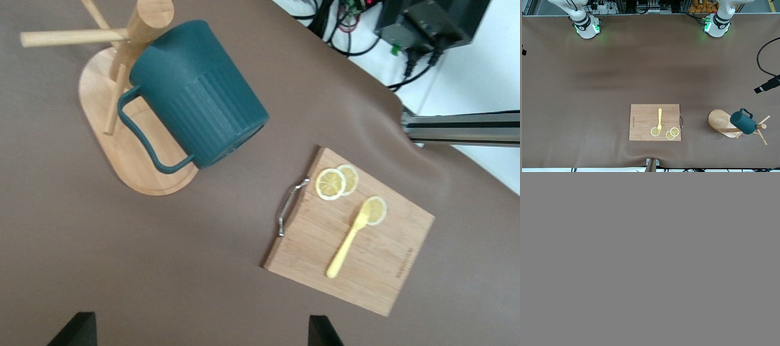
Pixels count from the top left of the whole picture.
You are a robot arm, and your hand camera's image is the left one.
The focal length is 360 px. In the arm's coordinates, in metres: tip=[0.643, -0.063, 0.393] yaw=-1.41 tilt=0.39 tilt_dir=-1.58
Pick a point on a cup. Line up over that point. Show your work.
Cup: pixel (201, 94)
Spot straight below the gripper: (117, 204)
Offset right in the image ≈ 0.043 m
Offset up in the image ≈ 0.124 m
Image right, in the arm's axes = (cos(yaw), sin(yaw)) = (cos(-1.41), sin(-1.41)) = (0.160, -0.987)
Image up, in the arm's axes = (-sin(yaw), cos(yaw)) = (0.987, 0.160)
Move = offset right * image right + offset up * image up = 0.043 * (0.160, -0.987) + 0.124 * (0.987, 0.160) = (0.129, -0.023) m
Goal = tip + move = (0.643, -0.063) + (0.129, -0.023) = (0.772, -0.086) m
Distance to move = sqrt(0.129^2 + (-0.023)^2) = 0.131 m
Lined up before the move (within 0.02 m)? 0.131 >= 0.02, so no
